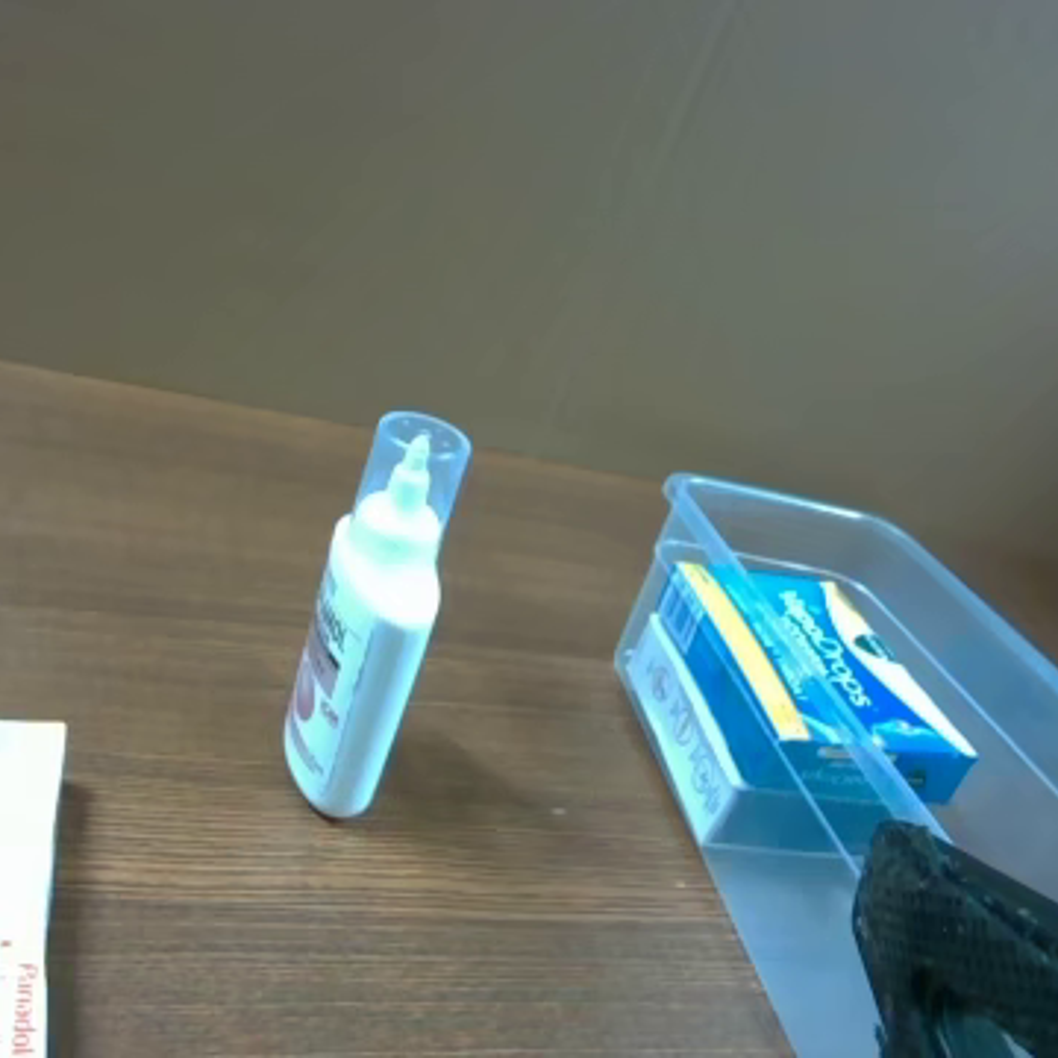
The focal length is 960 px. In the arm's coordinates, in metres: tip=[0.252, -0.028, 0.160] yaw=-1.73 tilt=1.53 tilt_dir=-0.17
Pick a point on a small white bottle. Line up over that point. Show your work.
Small white bottle: pixel (380, 598)
Going straight down, the gripper lands: below the image
Gap right in the image ≈ 0.016 m
Gap up in the image ≈ 0.175 m
Image right, in the arm's axes = (cos(yaw), sin(yaw)) = (cos(-1.73), sin(-1.73)) = (-0.159, -0.987)
Image up, in the arm's axes = (-sin(yaw), cos(yaw)) = (0.987, -0.159)
Move = gap right × image right + gap up × image up = 0.016 × (-0.159, -0.987) + 0.175 × (0.987, -0.159) = (0.170, -0.044) m
Target = tip + move = (0.252, -0.028) + (0.170, -0.044) = (0.422, -0.072) m
Distance to move = √(0.170² + (-0.044)²) = 0.176 m
Lined up before the move (within 0.02 m)? 0.176 ≥ 0.02, so no
